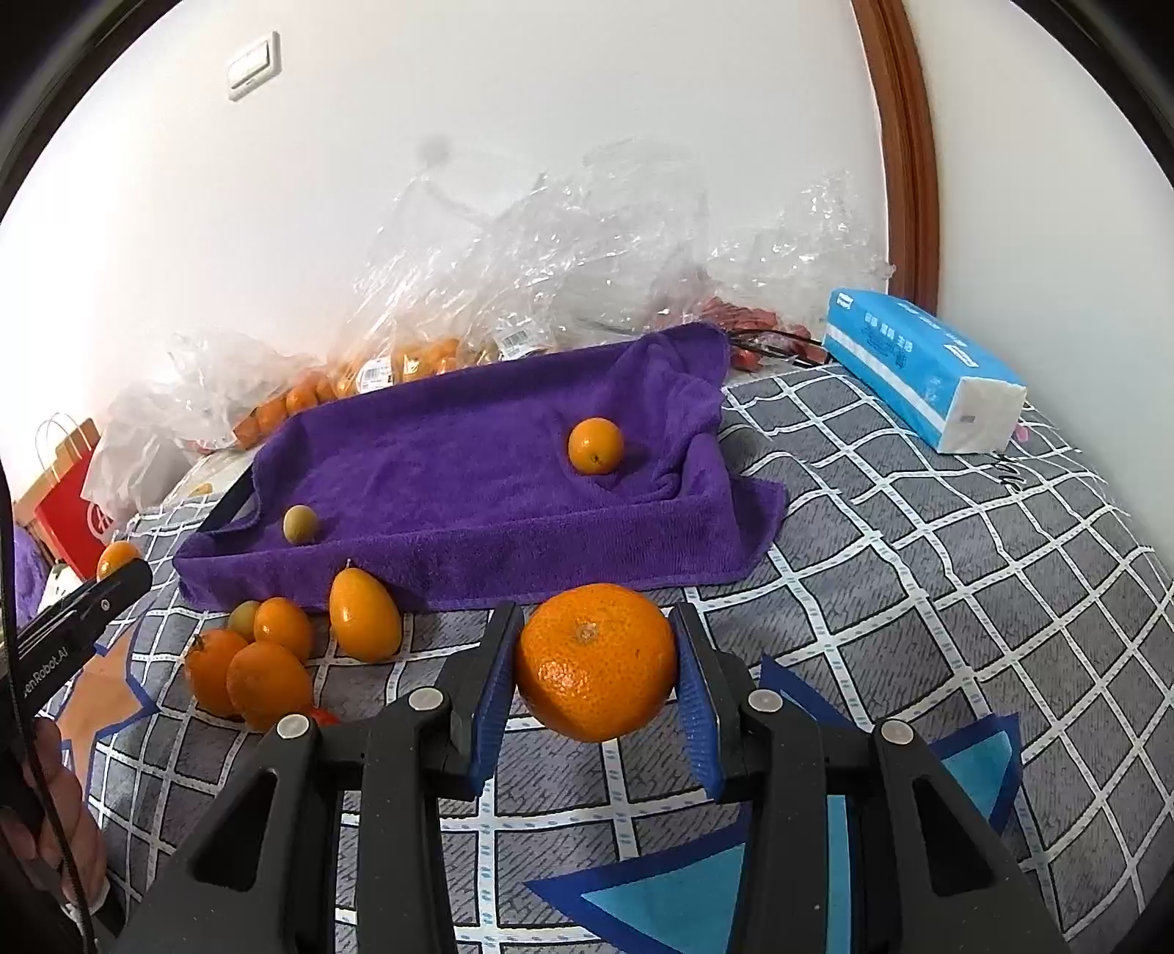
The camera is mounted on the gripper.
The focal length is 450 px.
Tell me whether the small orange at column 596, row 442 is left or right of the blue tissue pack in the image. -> left
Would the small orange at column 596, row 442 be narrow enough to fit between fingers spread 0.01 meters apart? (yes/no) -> No
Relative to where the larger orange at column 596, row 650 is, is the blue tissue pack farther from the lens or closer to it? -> farther
